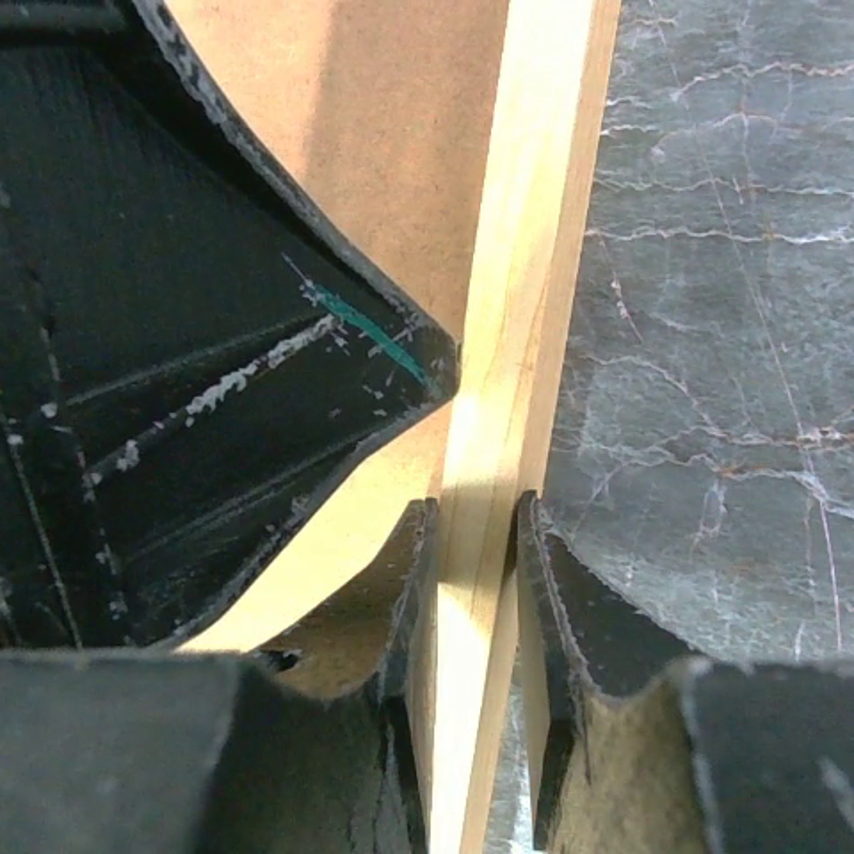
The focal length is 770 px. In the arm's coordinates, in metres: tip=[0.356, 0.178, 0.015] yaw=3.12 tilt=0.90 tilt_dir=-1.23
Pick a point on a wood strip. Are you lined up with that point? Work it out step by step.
Wood strip: pixel (575, 52)
Spot straight below the gripper: (482, 516)
Offset right in the picture: about 0.020 m
Offset up in the picture: about 0.083 m
Picture right, in the arm's axes = (cos(yaw), sin(yaw)) = (cos(3.12), sin(3.12)) = (-1.000, 0.022)
Picture up, in the arm's axes = (-sin(yaw), cos(yaw)) = (-0.022, -1.000)
Move = offset right * picture right + offset up * picture up = 0.020 * (-1.000, 0.022) + 0.083 * (-0.022, -1.000) = (-0.022, -0.083) m
Goal = tip + move = (0.356, 0.178) + (-0.022, -0.083) = (0.334, 0.095) m
Distance to move = sqrt((-0.022)^2 + (-0.083)^2) = 0.086 m
Lined up (within 0.02 m)? 0.086 >= 0.02, so no
